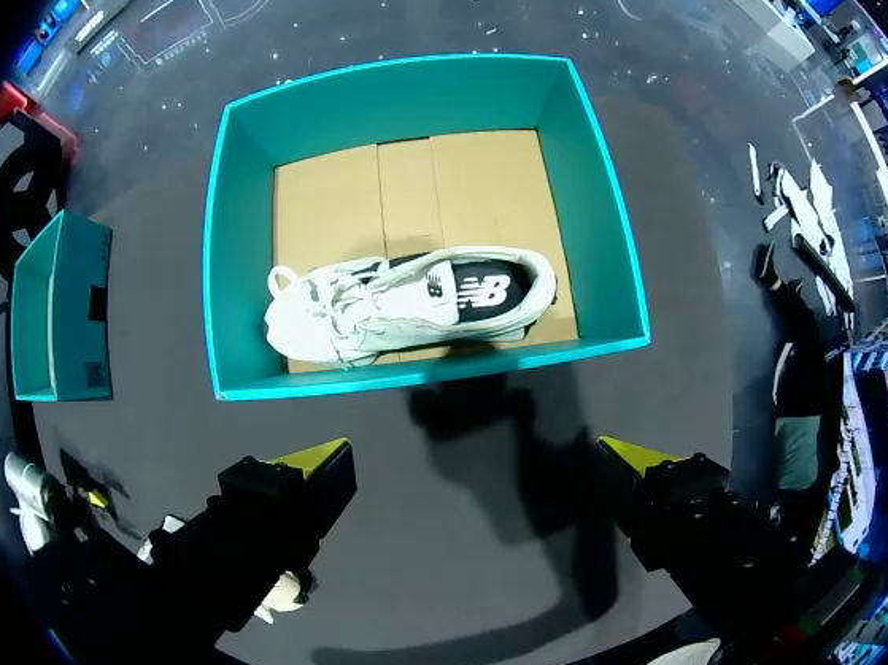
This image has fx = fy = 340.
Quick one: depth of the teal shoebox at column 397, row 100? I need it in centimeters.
30.3 cm
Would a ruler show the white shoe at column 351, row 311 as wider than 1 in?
yes
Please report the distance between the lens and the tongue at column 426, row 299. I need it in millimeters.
271 mm
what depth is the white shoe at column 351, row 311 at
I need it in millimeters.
277 mm
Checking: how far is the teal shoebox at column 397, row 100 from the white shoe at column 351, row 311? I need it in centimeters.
23.6 cm
